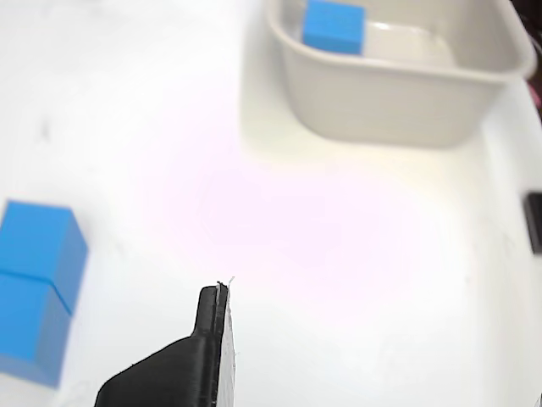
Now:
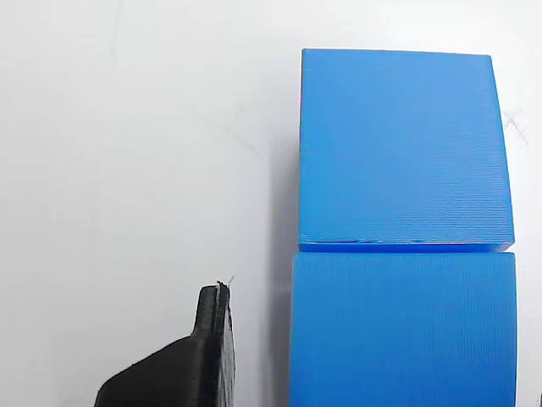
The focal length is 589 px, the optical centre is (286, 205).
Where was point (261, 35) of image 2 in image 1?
[25, 192]
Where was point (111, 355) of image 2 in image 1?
out of view
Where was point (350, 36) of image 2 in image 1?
[61, 195]
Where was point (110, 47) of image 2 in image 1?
out of view
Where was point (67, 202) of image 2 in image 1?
out of view
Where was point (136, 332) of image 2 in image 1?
out of view
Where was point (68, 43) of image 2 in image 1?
out of view
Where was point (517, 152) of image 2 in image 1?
[118, 256]
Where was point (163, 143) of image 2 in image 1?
out of view
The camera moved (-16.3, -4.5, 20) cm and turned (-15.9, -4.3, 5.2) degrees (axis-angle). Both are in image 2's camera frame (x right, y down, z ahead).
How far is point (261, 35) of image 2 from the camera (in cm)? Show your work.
In image 1: (25, 192)
Lens distortion: too large to triangulate
Estimated depth ≈ 19.8 cm
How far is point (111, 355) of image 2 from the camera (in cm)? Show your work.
In image 1: out of view, so can't triangulate
Estimated depth ≈ 16.5 cm
